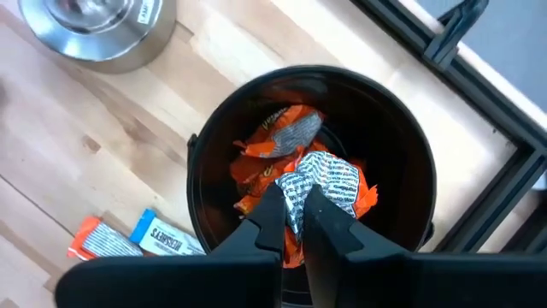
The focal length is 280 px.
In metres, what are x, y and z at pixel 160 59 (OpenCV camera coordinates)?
(-0.111, -0.092, 0.274)

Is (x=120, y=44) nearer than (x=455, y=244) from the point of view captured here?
Yes

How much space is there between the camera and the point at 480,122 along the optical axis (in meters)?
0.280

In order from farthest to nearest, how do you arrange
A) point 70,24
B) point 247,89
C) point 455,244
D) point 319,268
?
point 455,244 → point 70,24 → point 247,89 → point 319,268

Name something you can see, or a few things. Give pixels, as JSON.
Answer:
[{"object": "orange-and-silver wrapper", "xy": [329, 185]}]

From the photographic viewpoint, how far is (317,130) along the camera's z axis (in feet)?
0.754

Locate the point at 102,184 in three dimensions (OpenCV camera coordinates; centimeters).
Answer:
(-16.8, 3.2, 27.4)

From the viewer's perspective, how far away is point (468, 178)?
0.923 ft

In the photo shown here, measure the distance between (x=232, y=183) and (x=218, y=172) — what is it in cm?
2.5

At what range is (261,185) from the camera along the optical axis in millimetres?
211

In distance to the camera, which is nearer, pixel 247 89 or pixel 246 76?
pixel 247 89

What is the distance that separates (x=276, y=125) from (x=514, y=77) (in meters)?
0.255

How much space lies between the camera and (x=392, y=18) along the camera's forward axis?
26.1cm

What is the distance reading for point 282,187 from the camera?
0.328ft

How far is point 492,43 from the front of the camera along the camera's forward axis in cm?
28.0

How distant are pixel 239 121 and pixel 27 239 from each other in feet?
0.838

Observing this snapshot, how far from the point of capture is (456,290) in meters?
0.036

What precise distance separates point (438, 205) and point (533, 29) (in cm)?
20.8
